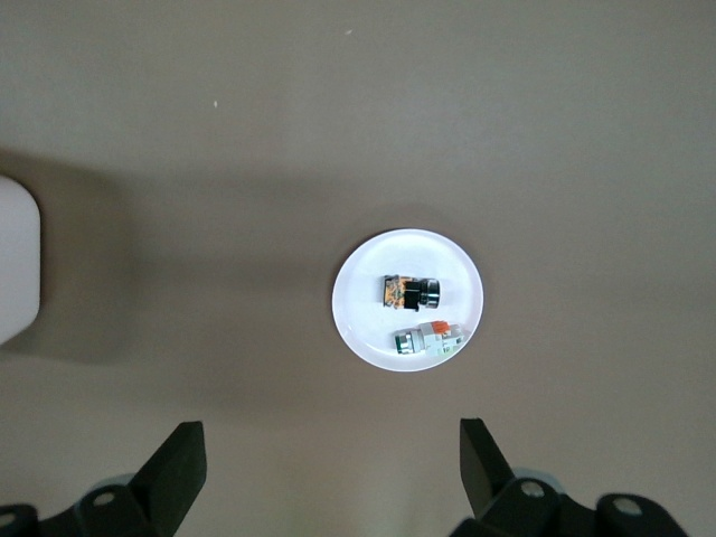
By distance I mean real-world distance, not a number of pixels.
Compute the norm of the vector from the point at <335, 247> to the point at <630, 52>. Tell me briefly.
approx 40 centimetres
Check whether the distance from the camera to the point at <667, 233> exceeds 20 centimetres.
yes
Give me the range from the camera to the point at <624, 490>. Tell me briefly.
63 centimetres.
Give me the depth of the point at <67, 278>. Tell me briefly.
Somewhere near 54 centimetres.
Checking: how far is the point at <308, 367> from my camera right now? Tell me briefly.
Close to 57 centimetres.
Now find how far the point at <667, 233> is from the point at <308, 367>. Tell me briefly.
roughly 48 centimetres
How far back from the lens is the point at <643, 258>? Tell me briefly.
54 centimetres, roughly.
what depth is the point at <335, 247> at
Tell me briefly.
Roughly 53 centimetres.
